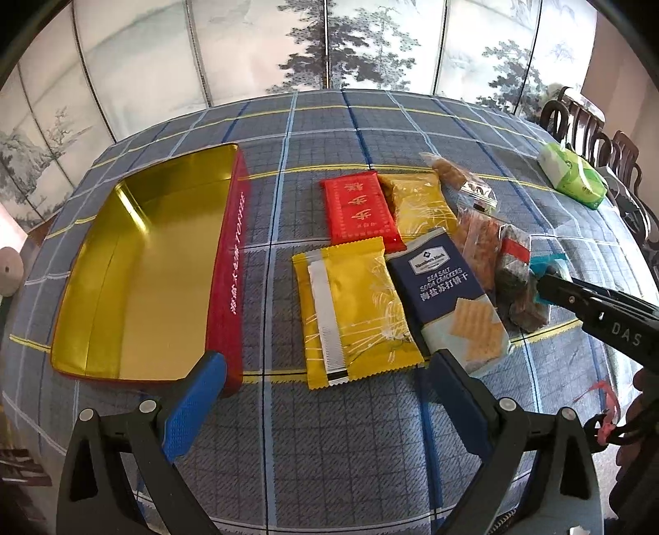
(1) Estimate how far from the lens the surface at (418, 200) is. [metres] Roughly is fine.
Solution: 0.22
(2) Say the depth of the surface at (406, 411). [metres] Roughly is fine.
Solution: 0.14
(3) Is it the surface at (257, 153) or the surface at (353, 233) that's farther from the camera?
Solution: surface at (257, 153)
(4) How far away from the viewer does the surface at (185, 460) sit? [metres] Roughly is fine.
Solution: 0.12
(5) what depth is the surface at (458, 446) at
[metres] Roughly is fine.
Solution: 0.12
